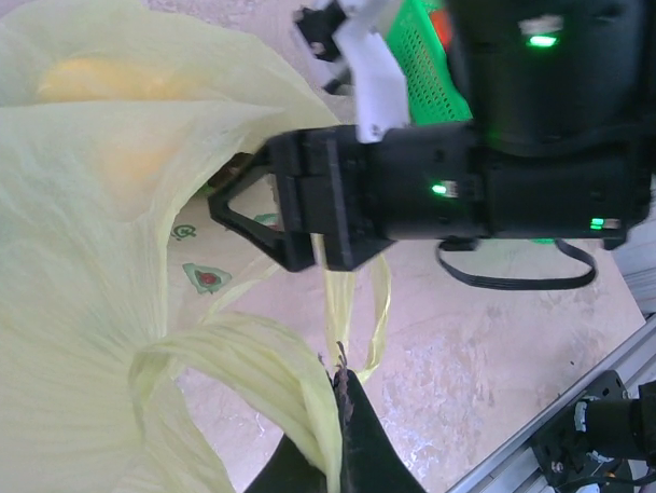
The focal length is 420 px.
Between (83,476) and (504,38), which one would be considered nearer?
(504,38)

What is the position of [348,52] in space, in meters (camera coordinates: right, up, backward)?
(0.009, 0.089, -0.192)

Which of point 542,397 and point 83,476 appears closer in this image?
point 83,476

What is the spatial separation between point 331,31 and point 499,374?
41.1 centimetres

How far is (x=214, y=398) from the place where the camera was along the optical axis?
31.8 cm

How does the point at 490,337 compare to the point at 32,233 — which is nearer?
the point at 32,233

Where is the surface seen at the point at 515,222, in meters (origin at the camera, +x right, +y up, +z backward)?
(0.077, 0.010, -0.172)

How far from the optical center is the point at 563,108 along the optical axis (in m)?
0.136

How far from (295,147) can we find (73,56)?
0.236 meters

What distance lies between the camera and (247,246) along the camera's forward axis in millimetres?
366

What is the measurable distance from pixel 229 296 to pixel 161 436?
0.366 feet

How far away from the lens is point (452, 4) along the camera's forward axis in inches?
4.98

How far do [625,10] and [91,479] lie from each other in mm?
343

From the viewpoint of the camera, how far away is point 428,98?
49.0cm

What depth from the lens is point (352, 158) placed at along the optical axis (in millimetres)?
190

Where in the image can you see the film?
(95, 81)

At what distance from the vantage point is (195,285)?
0.335 meters

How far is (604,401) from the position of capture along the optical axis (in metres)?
0.475

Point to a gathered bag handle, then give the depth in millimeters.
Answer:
[294,383], 81 millimeters
